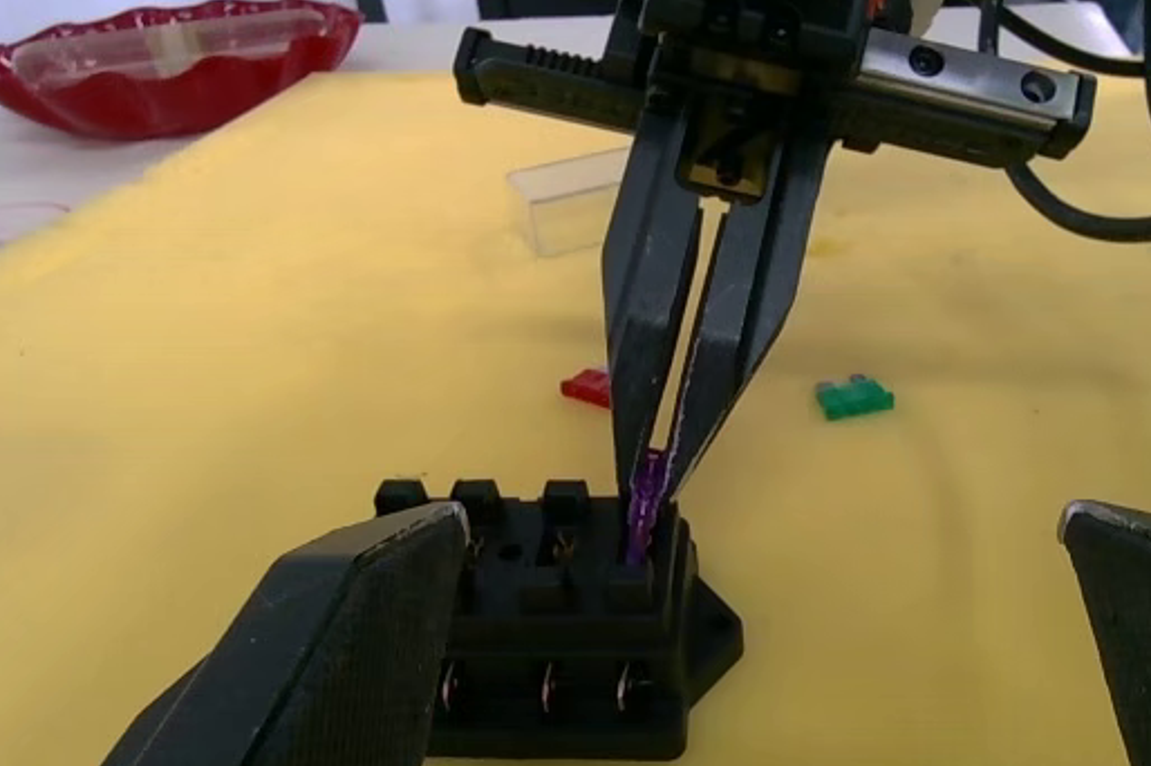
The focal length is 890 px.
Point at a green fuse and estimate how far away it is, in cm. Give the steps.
Position in the image: (856, 397)
Edge pixels: (819, 402), (885, 389)
Apparent size = √((885 - 819)² + (402 - 389)²) = 67 px
Actual size ≈ 1.8 cm
Depth = focal length · actual size / apparent size = 890 · 1.8 / 67 = 23.9 cm
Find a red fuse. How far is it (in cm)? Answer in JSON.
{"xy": [587, 386], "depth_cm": 24.6}
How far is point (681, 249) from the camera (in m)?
0.16
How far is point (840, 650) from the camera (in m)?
0.17
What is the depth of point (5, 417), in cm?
27.1
